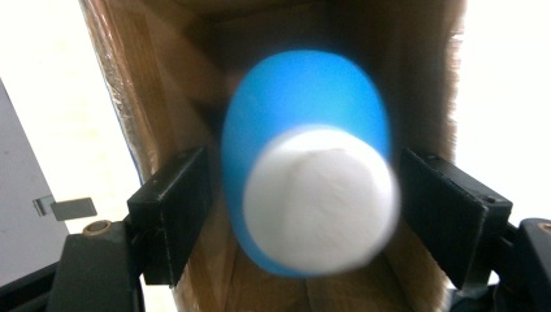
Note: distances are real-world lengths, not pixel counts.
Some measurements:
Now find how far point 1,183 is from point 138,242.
Somewhere around 0.889 metres.
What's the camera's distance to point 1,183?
Around 0.684 metres.
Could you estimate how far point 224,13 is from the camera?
About 0.203 metres.
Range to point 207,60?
Point 207,60 sits about 0.179 metres away.
